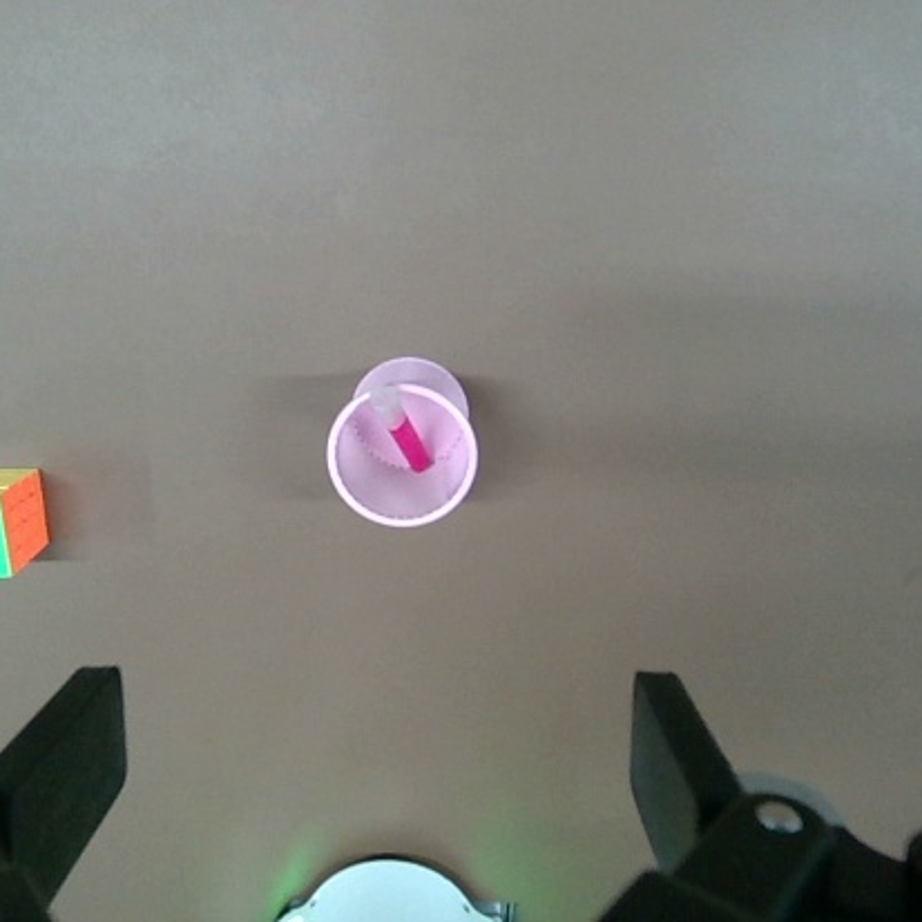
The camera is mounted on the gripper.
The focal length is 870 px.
Straight-line range from the fingertips to the pink marker: 35 cm.
